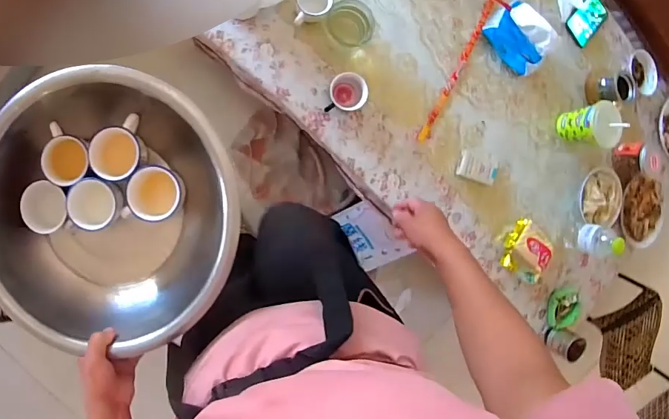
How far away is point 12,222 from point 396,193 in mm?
699

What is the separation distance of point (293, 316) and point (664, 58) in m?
1.576

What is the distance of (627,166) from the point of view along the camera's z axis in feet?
3.345

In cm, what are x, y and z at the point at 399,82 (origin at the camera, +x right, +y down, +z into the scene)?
(13.8, -25.5, 90.2)

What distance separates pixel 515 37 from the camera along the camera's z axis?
0.869 metres

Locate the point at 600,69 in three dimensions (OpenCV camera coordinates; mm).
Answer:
(698, -335, 985)

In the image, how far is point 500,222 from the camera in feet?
3.242

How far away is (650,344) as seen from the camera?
149.5 cm

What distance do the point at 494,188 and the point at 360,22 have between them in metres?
0.456

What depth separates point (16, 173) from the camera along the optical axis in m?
0.485

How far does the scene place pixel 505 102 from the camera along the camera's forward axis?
958 mm

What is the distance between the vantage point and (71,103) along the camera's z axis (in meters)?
0.575

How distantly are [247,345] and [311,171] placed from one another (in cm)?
97.1

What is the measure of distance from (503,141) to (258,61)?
55.7 cm

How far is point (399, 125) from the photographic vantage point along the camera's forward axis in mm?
912

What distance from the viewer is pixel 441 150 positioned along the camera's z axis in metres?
0.936

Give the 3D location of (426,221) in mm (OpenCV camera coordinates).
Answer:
(131, 17, 639)
